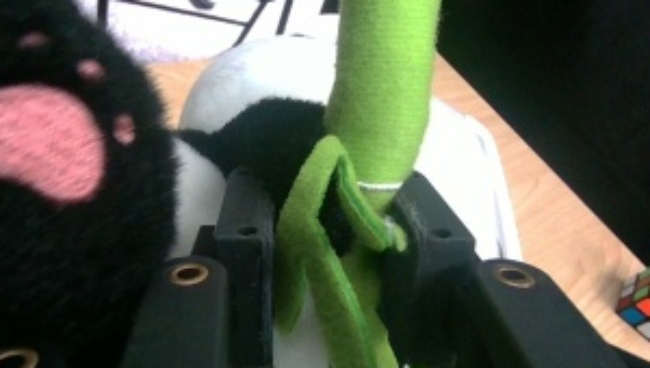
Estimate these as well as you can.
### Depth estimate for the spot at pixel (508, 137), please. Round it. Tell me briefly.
24 in, roughly.

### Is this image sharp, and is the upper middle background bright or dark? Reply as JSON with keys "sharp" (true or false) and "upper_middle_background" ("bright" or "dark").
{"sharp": false, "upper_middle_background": "bright"}

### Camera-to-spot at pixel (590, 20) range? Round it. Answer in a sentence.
It's about 46 in away.

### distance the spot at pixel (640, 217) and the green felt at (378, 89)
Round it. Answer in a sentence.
It comes to 52 in.

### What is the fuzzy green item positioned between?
Your two black gripper fingers

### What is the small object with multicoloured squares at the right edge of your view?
A puzzle cube, like a Rubik's Cube

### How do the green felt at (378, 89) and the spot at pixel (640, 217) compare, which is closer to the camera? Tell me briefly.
The green felt at (378, 89), I think.

